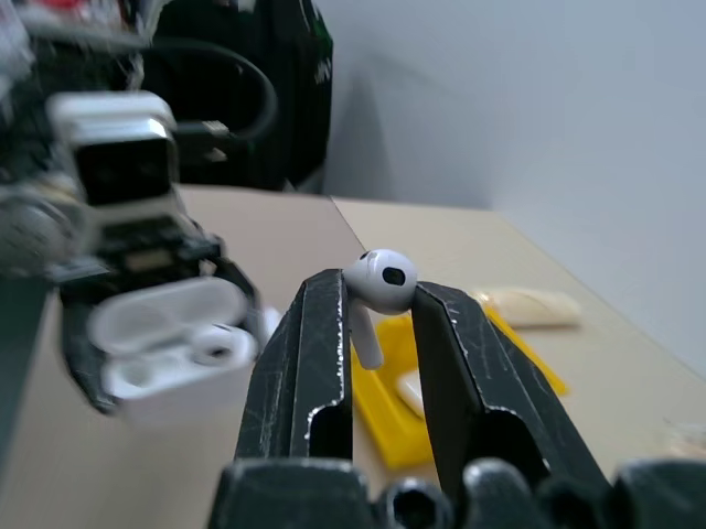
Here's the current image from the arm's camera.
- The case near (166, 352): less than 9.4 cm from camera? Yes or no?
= No
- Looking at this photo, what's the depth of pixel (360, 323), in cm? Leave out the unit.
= 10.6
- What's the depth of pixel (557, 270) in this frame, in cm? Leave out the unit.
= 78.1
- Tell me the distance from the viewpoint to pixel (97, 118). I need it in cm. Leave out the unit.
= 18.2
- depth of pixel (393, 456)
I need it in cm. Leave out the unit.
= 33.0
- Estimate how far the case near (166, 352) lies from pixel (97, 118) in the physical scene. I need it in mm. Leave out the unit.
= 104
